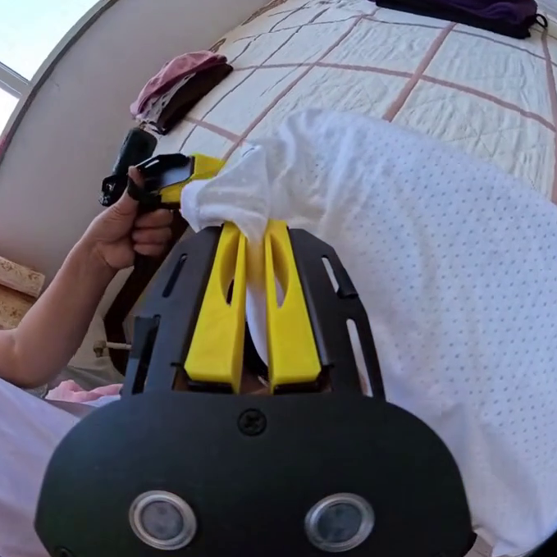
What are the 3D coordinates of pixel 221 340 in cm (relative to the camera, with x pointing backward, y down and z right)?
(-6.8, 1.9, -1.7)

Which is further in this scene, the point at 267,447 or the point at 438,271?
the point at 438,271

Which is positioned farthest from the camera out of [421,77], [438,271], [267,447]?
[421,77]

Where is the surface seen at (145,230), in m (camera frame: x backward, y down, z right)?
(-0.206, -0.046, -0.136)

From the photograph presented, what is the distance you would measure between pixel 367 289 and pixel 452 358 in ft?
0.198

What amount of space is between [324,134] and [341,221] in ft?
0.285

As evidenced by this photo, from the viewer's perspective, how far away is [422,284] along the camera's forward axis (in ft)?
0.371

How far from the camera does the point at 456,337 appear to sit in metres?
0.096

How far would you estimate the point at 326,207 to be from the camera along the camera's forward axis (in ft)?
0.498

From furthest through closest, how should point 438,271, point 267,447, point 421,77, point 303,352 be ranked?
point 421,77 → point 438,271 → point 303,352 → point 267,447

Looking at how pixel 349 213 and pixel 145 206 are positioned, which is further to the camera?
pixel 145 206

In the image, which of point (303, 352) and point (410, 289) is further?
point (410, 289)

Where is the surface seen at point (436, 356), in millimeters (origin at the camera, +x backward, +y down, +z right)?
(-100, 41, 81)

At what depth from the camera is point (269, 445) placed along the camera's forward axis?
4.5 centimetres

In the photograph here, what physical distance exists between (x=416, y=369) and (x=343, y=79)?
0.268 meters

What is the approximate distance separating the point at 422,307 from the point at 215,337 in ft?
0.342

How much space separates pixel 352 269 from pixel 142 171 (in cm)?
20.2

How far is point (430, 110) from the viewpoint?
0.128m

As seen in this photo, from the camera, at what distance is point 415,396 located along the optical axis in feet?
0.340

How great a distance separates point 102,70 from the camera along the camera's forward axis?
1.456 ft

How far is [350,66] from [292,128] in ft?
0.397

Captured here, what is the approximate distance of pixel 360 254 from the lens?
13.4 centimetres

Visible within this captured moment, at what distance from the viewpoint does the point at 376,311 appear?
12.3 centimetres
